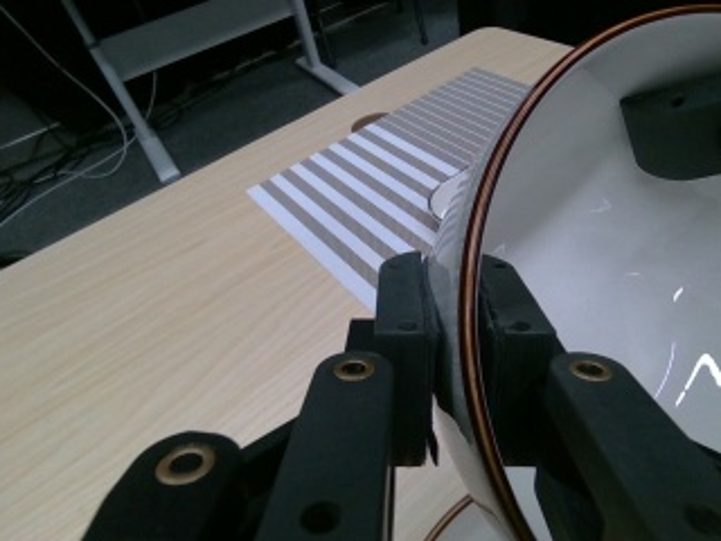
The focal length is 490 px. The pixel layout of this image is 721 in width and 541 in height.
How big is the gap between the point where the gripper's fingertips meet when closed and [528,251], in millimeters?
32

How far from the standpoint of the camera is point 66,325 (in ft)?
1.29

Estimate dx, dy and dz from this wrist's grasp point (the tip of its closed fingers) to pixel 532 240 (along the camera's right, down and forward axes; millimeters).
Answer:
(26, -16, 13)

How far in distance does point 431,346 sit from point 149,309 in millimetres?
352

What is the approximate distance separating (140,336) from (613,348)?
12.86 inches

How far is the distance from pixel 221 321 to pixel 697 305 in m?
0.30

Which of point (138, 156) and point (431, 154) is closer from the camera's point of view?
point (431, 154)

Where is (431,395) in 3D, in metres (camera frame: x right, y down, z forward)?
(0.011, 0.020, 0.077)

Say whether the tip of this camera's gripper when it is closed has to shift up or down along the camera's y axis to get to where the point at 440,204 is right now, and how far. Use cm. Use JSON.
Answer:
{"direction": "up", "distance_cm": 5.9}

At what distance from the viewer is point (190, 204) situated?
1.565ft

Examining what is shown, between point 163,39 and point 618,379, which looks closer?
point 618,379

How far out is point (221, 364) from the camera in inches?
13.12

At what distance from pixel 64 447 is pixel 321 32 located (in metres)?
2.25

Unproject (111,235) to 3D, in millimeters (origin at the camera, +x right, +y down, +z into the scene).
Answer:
(-226, -32, 465)

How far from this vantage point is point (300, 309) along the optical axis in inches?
13.86

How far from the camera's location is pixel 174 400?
322 millimetres

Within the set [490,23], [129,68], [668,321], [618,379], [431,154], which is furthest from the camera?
[129,68]

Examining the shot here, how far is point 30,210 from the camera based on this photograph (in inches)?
70.16

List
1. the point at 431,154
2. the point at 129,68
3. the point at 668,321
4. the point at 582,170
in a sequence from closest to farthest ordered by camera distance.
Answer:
1. the point at 582,170
2. the point at 668,321
3. the point at 431,154
4. the point at 129,68

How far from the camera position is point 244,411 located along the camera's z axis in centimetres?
30.4

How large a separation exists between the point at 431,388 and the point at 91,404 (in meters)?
0.33

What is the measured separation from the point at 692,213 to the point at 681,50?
0.06 m

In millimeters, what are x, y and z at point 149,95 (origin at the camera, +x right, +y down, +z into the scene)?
(-814, -680, 1969)

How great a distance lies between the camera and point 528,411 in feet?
0.24

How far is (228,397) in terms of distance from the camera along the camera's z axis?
0.31 meters

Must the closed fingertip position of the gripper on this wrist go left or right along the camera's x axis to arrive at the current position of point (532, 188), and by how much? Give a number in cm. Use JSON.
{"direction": "right", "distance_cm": 2.2}
